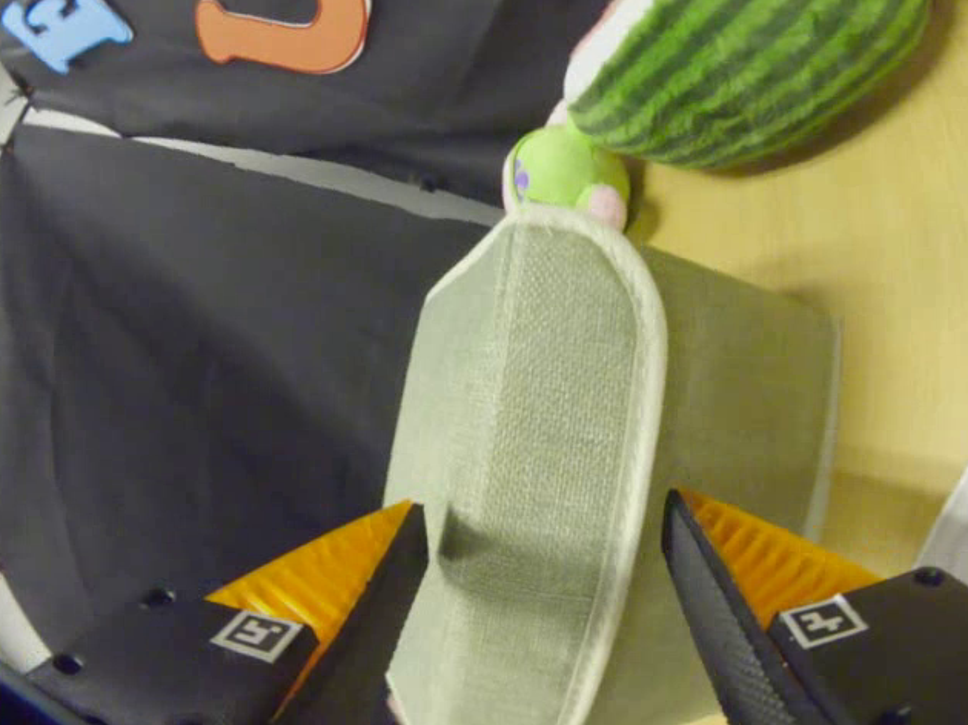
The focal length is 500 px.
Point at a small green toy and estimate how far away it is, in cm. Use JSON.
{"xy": [564, 172], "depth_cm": 39.9}
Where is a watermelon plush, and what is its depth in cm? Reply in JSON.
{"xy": [764, 26], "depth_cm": 16.8}
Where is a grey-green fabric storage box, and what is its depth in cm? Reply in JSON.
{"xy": [749, 401], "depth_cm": 16.4}
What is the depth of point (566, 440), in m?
0.126
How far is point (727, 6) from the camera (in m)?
0.169
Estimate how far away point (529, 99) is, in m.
0.642
